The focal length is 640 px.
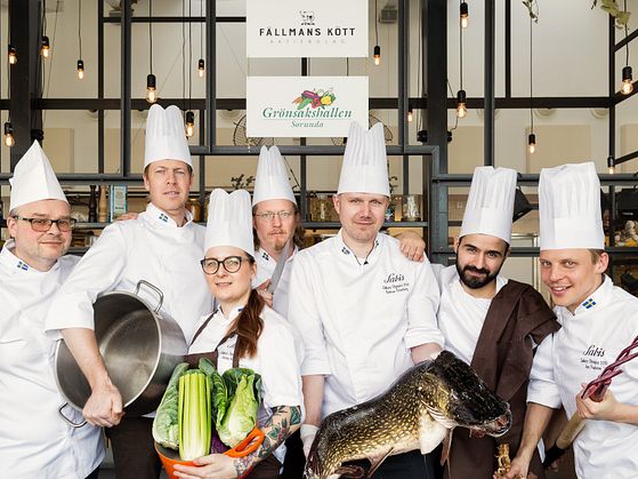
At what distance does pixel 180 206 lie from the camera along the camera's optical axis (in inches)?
83.9

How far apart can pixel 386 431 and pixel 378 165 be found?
916 mm

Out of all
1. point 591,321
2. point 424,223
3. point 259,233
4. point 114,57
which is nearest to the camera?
point 591,321

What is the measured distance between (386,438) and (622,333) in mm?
680

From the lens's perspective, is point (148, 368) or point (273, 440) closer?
point (273, 440)

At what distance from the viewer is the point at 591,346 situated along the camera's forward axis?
1.75 m

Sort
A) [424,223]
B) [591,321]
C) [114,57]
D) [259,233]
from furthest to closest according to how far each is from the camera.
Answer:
[114,57]
[424,223]
[259,233]
[591,321]

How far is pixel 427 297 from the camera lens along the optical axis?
6.77 feet

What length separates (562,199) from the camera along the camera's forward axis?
1.83 metres

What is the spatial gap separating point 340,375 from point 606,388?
788mm

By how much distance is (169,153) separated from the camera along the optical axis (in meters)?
2.16

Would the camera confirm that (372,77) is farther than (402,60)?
Yes

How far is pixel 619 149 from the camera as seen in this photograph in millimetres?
8209

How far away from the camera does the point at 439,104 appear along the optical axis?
3176 mm

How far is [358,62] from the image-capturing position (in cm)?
848

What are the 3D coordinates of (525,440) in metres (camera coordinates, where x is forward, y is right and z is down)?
(1.89, 0.60, 0.58)

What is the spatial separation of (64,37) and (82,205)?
2.31 m

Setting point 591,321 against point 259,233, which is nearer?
point 591,321

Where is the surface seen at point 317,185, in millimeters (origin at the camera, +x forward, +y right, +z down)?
(8433, -17, -705)

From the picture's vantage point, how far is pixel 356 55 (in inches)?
105

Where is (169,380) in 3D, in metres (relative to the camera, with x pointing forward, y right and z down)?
(1.70, -0.40, 0.37)

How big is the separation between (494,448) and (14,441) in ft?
4.50

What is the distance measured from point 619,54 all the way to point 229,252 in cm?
785
